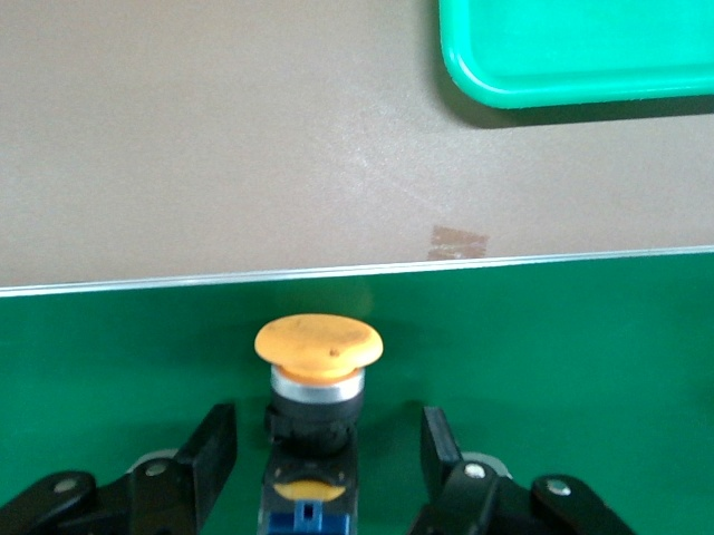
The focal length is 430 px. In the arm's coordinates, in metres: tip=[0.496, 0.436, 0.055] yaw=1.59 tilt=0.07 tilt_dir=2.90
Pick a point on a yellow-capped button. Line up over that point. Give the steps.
Yellow-capped button: at (318, 348)
Going straight down, the gripper lands at: (331, 426)
Gap right in the image ≈ -0.002 m
Gap up in the image ≈ 0.037 m
Image right, in the arm's axes = (cos(yaw), sin(yaw)) = (cos(1.59), sin(1.59)) = (-0.019, 1.000)
Image up, in the arm's axes = (-sin(yaw), cos(yaw)) = (-1.000, -0.019)
Move = gap right × image right + gap up × image up = -0.002 × (-0.019, 1.000) + 0.037 × (-1.000, -0.019) = (-0.037, -0.003) m
New position = tip + move = (0.496, 0.436) + (-0.037, -0.003) = (0.459, 0.433) m
Distance to move = √((-0.037)² + (-0.003)²) = 0.037 m
Already lined up (within 0.02 m)? 0.037 ≥ 0.02, so no
